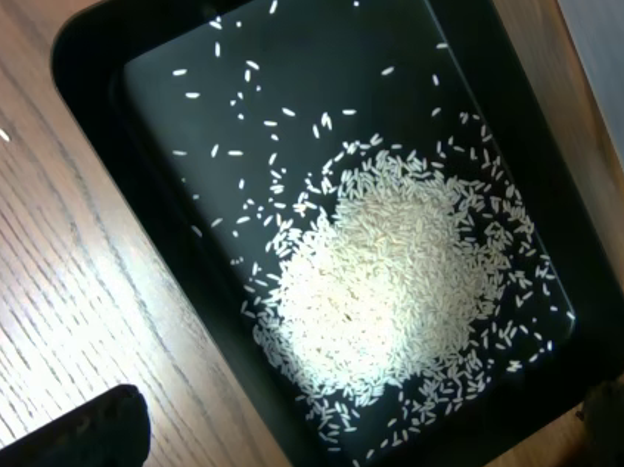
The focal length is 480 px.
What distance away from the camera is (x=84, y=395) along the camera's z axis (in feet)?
0.837

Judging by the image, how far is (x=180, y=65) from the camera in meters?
0.241

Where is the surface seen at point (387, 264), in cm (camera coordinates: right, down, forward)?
(4.1, 1.7, 25.7)

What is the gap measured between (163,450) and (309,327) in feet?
0.330

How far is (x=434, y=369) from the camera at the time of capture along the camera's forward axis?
26.5 cm

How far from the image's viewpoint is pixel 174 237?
242 millimetres

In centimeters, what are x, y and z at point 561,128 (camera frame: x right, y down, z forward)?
(14.4, -6.1, 26.2)

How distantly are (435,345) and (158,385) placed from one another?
150 mm

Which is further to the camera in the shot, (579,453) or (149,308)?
(579,453)

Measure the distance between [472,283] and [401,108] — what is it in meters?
0.105

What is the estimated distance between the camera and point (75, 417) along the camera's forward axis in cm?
8.0

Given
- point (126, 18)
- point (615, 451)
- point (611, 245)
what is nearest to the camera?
point (615, 451)

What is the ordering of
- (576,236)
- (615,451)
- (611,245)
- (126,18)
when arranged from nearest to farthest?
(615,451)
(126,18)
(576,236)
(611,245)

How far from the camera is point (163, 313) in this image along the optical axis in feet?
0.833

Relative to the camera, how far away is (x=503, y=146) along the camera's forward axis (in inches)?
9.96

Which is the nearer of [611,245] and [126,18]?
[126,18]

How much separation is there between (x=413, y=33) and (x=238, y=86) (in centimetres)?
9.5

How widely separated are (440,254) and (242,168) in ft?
0.377

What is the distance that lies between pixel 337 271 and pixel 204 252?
0.069 metres

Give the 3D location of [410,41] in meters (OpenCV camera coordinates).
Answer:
(0.052, -0.101, 0.248)

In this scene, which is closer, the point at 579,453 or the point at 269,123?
the point at 269,123

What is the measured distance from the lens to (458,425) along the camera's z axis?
26.6cm

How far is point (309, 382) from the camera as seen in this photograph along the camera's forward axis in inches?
10.24
